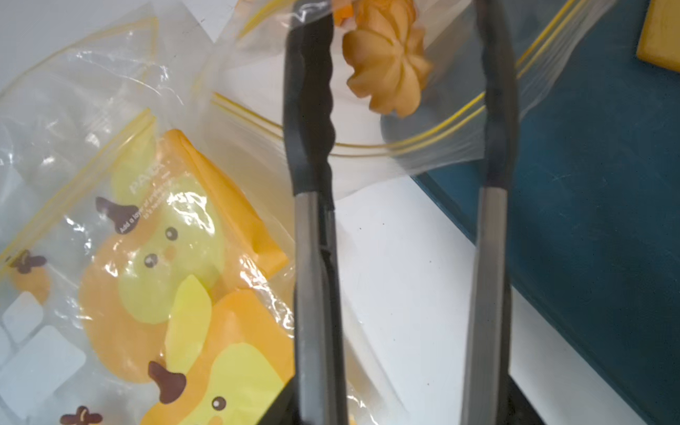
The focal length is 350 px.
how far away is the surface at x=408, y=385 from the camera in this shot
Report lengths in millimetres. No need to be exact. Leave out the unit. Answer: 204
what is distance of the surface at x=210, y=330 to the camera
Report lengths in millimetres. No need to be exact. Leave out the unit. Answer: 208
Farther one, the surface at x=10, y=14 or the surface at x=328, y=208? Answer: surface at x=10, y=14
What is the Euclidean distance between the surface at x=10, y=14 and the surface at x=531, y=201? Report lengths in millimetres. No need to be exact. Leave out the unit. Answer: 412
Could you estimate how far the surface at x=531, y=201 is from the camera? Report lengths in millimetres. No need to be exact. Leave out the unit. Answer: 196
